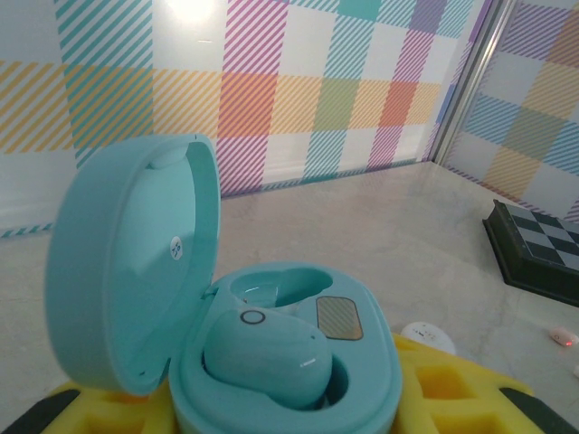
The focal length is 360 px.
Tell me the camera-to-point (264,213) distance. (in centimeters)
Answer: 49.6 cm.
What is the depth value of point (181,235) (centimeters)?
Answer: 8.9 cm.
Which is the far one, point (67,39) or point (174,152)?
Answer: Point (67,39).
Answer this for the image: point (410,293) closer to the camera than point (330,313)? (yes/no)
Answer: No.
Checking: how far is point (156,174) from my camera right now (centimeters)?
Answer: 7.5 cm.
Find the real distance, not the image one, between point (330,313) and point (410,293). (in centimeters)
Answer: 36.1 cm.
